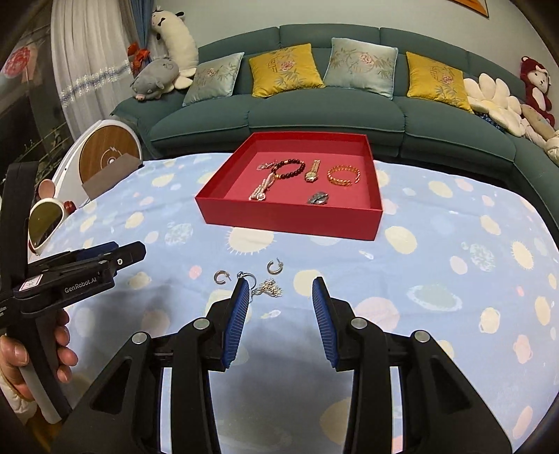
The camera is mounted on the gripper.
<question>Estimate depth: the point at column 241, row 245. No need to be exact. Spell it out.</question>
<answer>Two hundred seventy-two millimetres</answer>
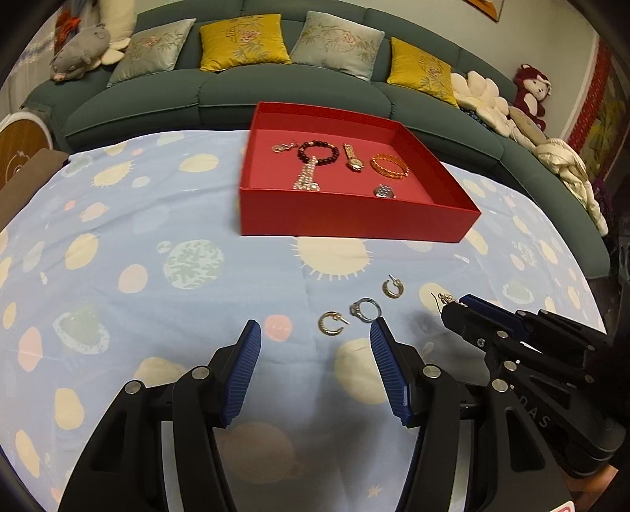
<question>Estimate depth: the point at column 410, row 316. No need to be exact. Spell it out.</question>
<answer>One hundred eighty-one millimetres</answer>
